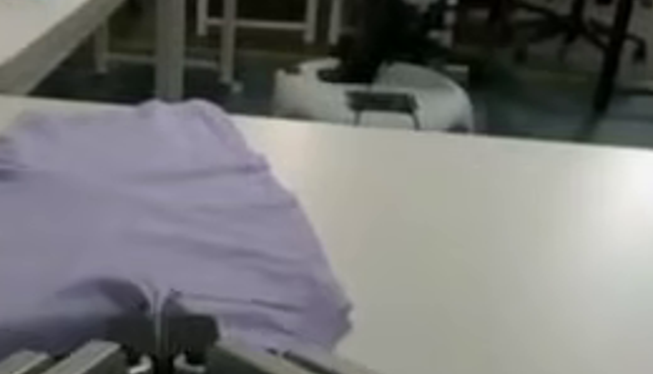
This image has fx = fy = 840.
Please report the distance between the lens and pixel (x=626, y=71). I need it in feet.
11.8 ft.
Please report the distance between the lens and pixel (x=297, y=96). I need it in feet.
7.6 ft.
Please report the distance between the lens and pixel (x=503, y=56). I need it in feet.
12.3 ft.
Please report the distance between the lens and pixel (x=81, y=71). I need it in feet.
10.2 ft.
Please report the distance between the lens and pixel (x=161, y=156). I need it in feet.
1.7 ft.
